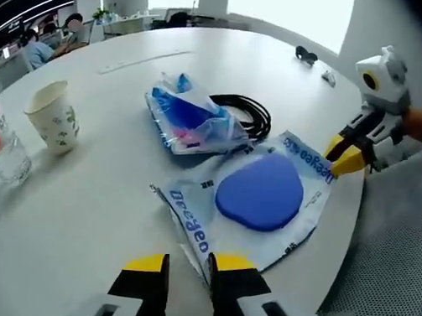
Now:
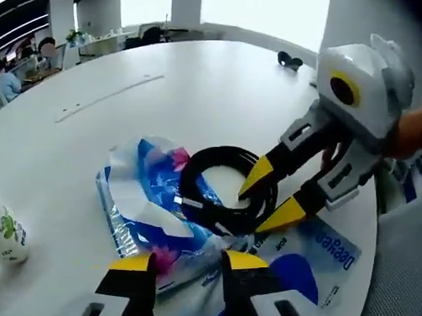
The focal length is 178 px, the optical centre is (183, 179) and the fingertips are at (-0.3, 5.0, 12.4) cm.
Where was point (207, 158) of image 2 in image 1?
[227, 100]
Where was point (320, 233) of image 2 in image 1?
[303, 151]
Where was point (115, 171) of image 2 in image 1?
[161, 89]
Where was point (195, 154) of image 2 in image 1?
[217, 95]
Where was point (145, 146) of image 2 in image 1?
[183, 79]
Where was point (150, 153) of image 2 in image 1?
[187, 84]
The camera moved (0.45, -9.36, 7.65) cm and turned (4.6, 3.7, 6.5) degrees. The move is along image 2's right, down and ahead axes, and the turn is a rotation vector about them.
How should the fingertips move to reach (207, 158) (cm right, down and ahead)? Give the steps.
Same point in image 1: (227, 100)
Lens distortion: too large to triangulate
Depth ≈ 20.6 cm
Right of the camera = (x − centre x) × depth ÷ focal length = (207 − 183) × 20.6 ÷ 178 = 2.8 cm
Down from the camera = (y − centre y) × depth ÷ focal length = (158 − 179) × 20.6 ÷ 178 = -2.4 cm
Offset = (right, down, depth) − fingertips = (2.8, -2.4, 20.6) − (-0.3, 5.0, 12.4) = (3.1, -7.4, 8.2) cm
Between the fingers? no
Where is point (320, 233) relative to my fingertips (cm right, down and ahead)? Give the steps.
Same point in image 1: (303, 151)
Lens distortion: too large to triangulate
Depth ≈ 13.6 cm
Right of the camera ≈ 14.1 cm
Down from the camera ≈ 5.6 cm
Offset = (right, down, depth) − fingertips = (14.1, 5.6, 13.6) − (-0.3, 5.0, 12.4) = (14.4, 0.6, 1.2) cm
Between the fingers? no
